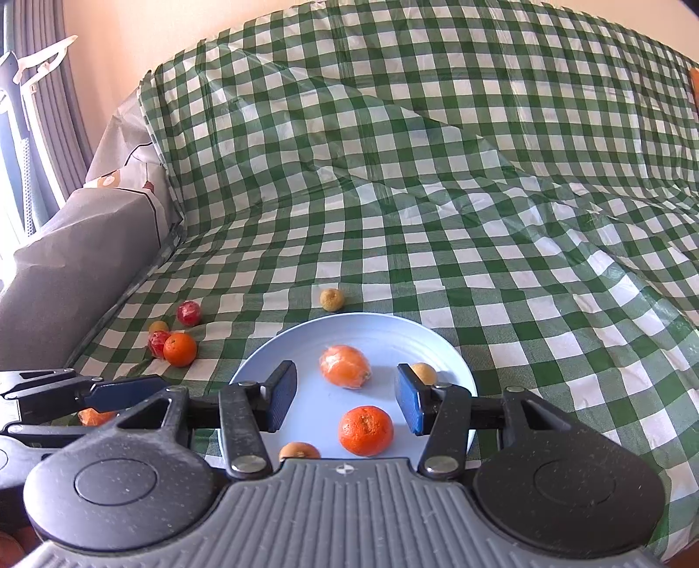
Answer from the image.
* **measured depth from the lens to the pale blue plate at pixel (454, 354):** 0.252 m.
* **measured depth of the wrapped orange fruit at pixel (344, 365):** 0.264 m.
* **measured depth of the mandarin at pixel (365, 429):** 0.208 m.
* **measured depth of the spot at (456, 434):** 0.070 m.
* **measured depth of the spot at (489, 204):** 0.458 m.
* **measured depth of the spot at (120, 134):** 0.589 m.
